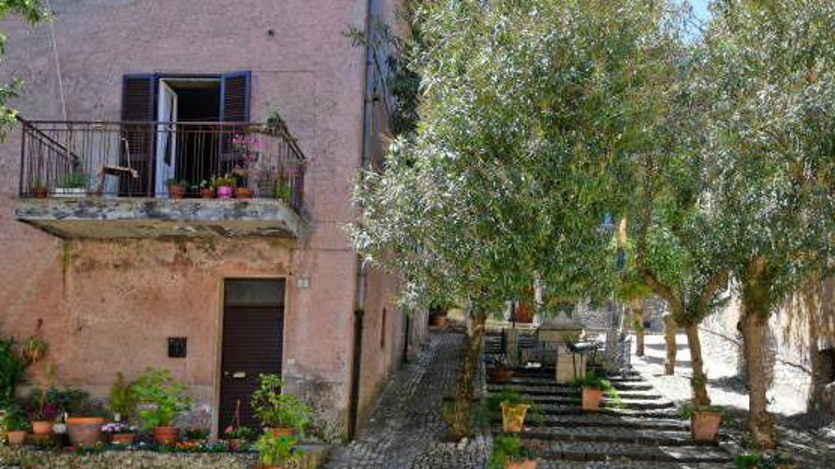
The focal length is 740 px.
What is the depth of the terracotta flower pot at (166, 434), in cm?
1027.3
